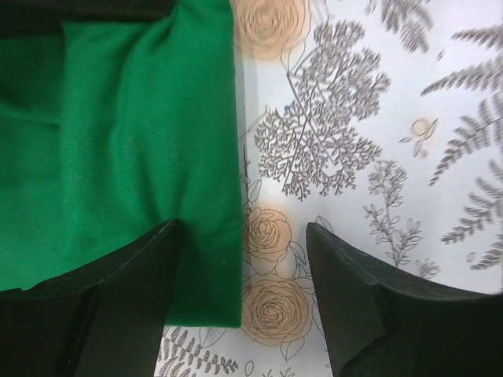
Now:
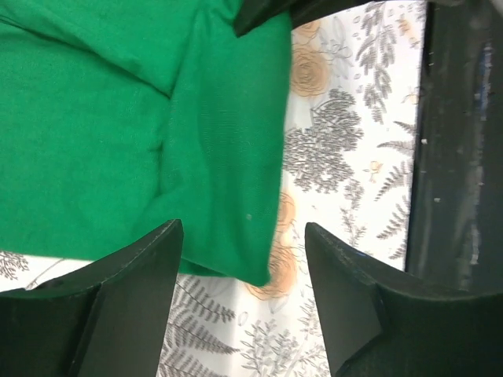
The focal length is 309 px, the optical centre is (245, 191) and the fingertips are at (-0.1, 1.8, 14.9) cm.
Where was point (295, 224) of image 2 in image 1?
[295, 247]
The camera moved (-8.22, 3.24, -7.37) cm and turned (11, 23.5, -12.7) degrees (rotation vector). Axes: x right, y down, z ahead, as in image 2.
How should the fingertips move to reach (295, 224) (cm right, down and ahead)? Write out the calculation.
Same point in image 1: (295, 247)
Lens distortion: small
Corrected for the turn = (295, 247) rotated by (-11, -23.5, 12.7) degrees = (144, 310)
Parallax in x = 144 − 295 = -151 px
Pixels from centre = 144 − 245 = -101 px
Depth = (focal length × move right − pixels from centre × move ahead) ÷ parallax = (309 × (-8.22) − (-101) × (-7.37)) ÷ (-151) = (-2539.98 − 744.37) ÷ (-151) = -3284.35 ÷ (-151) = 21.8 cm
Right of the camera = (x − centre x) × depth ÷ focal length = (295 − 245) × 21.8 ÷ 309 = 3.5 cm
Down from the camera = (y − centre y) × depth ÷ focal length = (224 − 191) × 21.8 ÷ 309 = 2.3 cm
Offset = (right, down, depth) − fingertips = (3.5, 2.3, 21.8) − (-0.1, 1.8, 14.9) = (3.6, 0.5, 6.9) cm
Would closing now pinch that exact spot? no
